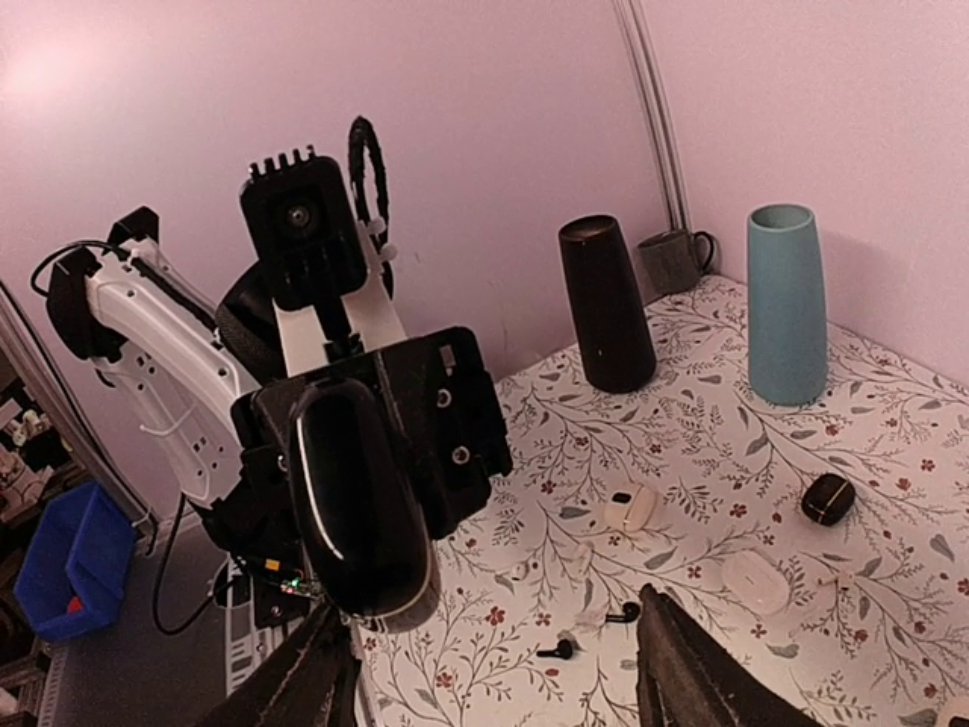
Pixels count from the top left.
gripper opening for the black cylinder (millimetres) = 80
